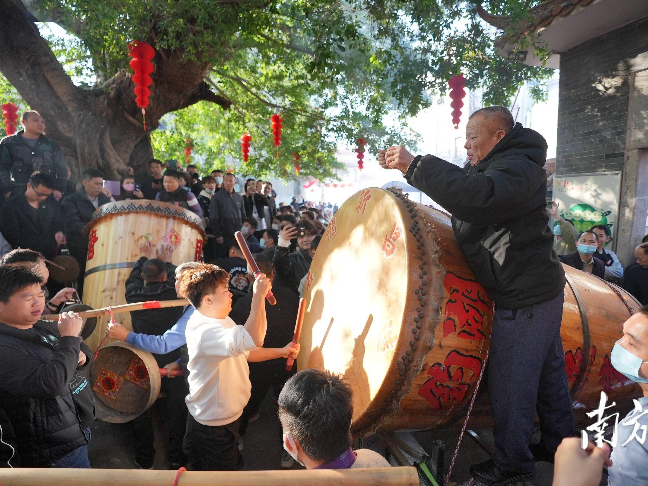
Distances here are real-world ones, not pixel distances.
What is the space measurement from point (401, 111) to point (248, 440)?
8.76m

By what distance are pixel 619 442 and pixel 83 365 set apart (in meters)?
2.42

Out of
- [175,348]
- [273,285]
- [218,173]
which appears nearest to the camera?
[175,348]

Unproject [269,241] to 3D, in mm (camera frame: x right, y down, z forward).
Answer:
(-654, -20, 5146)

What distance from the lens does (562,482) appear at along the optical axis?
41.6 inches

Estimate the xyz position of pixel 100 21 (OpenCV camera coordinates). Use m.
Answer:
(-2.93, -2.90, 5.69)

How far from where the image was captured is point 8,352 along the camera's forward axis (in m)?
1.85

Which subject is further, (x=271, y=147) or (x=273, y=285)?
(x=271, y=147)

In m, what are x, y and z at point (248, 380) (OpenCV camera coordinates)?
(-0.45, 0.82, 2.58)

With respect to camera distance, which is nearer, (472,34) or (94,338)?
(94,338)

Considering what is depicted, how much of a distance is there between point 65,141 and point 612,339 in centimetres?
839

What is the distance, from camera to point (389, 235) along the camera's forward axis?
2050 mm

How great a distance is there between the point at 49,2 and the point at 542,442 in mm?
7528

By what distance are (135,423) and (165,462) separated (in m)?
0.41

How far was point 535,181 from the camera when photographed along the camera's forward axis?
1726 millimetres

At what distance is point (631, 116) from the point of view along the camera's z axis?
19.8 ft

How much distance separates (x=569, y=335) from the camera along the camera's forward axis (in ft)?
7.42

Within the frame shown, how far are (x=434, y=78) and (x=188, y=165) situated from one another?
5687 millimetres

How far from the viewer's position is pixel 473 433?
263 cm

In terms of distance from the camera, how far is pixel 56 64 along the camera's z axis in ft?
24.2

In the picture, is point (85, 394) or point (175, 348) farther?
point (175, 348)

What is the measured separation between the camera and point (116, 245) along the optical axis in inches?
157

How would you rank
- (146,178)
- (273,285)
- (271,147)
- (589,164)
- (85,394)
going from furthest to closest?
(271,147), (146,178), (589,164), (273,285), (85,394)
